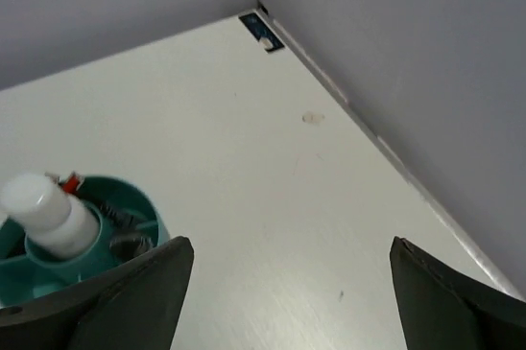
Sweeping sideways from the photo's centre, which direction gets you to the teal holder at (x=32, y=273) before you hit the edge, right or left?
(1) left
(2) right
(1) left
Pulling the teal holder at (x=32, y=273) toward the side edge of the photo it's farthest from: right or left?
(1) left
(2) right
(2) right
